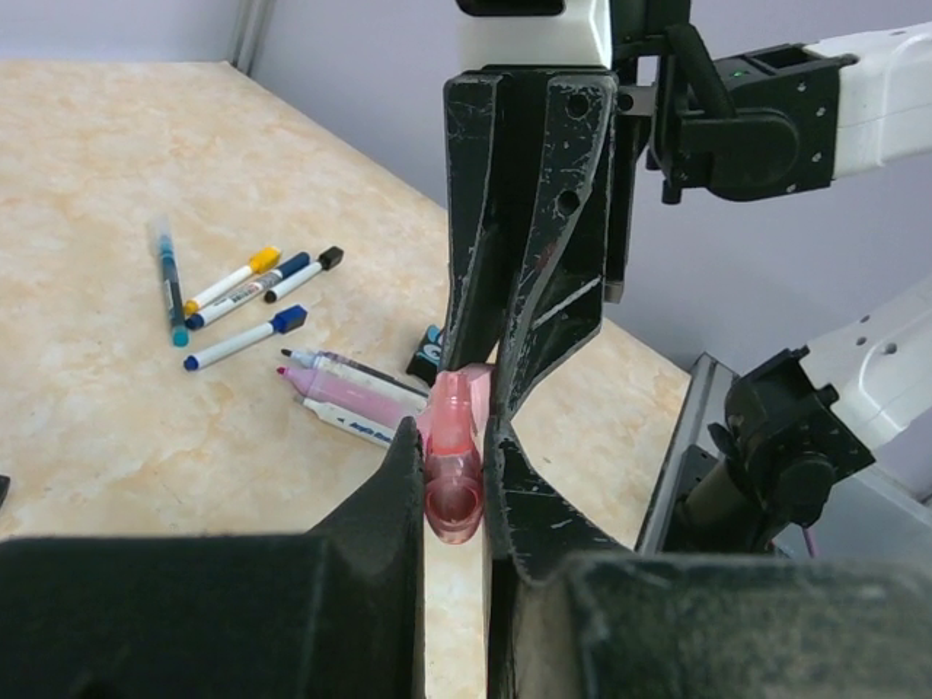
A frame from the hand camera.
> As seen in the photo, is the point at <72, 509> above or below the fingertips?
below
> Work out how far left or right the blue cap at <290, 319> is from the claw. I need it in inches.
4.9 inches left
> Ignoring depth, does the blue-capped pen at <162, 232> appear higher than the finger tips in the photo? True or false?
true
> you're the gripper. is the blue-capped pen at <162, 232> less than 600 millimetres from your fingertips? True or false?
true
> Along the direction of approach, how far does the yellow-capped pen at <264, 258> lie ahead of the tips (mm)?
around 298 millimetres
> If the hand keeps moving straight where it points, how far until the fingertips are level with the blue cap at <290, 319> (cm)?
around 23.0 centimetres
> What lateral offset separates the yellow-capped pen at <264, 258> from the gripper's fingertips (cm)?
15.8 centimetres left
